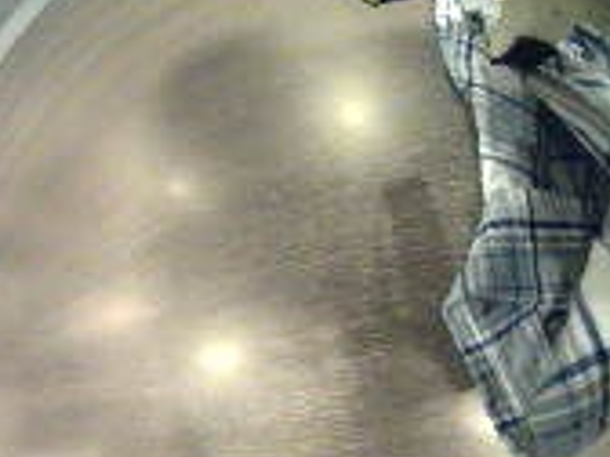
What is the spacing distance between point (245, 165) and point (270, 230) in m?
0.034

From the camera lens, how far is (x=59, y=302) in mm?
151

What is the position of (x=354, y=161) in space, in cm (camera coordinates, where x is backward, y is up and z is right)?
(-11.8, 2.8, 2.0)

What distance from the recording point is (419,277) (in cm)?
10.2

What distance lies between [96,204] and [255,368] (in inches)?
5.78

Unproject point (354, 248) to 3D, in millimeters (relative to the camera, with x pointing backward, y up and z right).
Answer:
(-110, -7, 19)

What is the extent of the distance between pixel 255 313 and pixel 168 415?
8.2 cm

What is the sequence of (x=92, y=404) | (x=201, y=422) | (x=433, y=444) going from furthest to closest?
(x=92, y=404)
(x=201, y=422)
(x=433, y=444)

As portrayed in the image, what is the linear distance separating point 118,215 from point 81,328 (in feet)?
0.265

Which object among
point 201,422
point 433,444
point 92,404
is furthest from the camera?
point 92,404

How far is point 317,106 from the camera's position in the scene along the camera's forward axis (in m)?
0.128

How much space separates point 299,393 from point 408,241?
0.255 feet

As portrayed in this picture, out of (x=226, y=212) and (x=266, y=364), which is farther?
(x=226, y=212)

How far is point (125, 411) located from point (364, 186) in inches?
7.22

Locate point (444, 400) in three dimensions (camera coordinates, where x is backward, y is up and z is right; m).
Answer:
(-0.087, -0.063, 0.059)

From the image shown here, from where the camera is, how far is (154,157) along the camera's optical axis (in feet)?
0.481

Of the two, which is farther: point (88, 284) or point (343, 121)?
point (88, 284)

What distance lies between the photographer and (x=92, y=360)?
13.3cm

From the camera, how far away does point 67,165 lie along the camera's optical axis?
0.175 metres

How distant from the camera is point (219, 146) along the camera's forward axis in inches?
5.35

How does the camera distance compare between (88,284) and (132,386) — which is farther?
(88,284)

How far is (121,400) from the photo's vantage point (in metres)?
0.122

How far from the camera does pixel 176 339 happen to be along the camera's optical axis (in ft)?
0.394
